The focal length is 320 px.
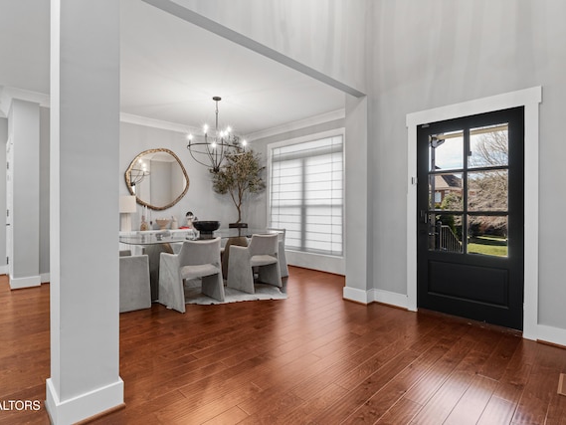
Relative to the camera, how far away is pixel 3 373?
7.05 feet

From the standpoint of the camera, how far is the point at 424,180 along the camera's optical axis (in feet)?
11.7

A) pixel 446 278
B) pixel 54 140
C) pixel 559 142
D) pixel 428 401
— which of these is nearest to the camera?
pixel 54 140

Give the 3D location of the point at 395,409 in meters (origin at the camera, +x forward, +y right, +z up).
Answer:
(1.85, 0.64, -1.12)

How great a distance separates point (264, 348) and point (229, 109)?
13.4ft

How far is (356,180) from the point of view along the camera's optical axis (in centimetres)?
400

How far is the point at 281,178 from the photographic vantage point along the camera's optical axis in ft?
21.7

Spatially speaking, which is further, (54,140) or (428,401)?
(428,401)

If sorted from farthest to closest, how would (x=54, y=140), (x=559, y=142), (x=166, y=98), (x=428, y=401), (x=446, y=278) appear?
(x=166, y=98)
(x=446, y=278)
(x=559, y=142)
(x=428, y=401)
(x=54, y=140)

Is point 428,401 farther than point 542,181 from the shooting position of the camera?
No

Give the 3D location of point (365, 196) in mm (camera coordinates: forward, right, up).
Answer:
(3896, 984, 191)

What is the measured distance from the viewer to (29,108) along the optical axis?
446cm

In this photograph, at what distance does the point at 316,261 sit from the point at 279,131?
273 centimetres

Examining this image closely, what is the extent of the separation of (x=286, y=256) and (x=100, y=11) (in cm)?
530

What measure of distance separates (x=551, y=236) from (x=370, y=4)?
3170 millimetres

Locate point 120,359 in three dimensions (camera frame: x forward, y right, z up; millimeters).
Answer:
(2360, -1223, -1109)

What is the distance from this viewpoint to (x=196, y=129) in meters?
6.56

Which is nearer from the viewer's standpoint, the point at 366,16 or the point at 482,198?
the point at 482,198

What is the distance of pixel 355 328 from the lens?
3.08 metres

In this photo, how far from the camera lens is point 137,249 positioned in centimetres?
382

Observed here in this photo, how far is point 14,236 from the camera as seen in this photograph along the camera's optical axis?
4394 mm

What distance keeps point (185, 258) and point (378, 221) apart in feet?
7.62

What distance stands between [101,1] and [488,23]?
130 inches
